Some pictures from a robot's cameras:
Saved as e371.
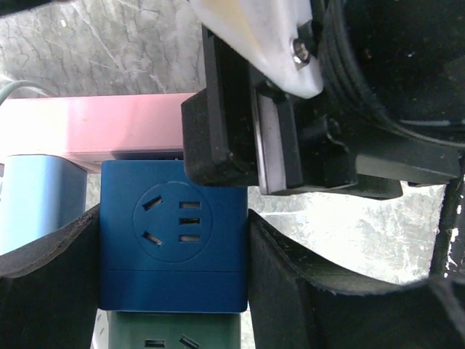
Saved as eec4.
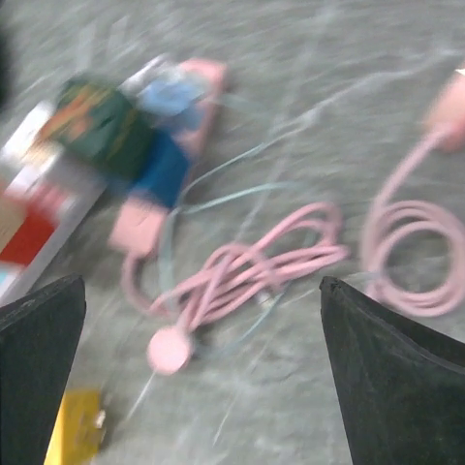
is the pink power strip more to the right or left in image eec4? left
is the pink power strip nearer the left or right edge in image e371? left
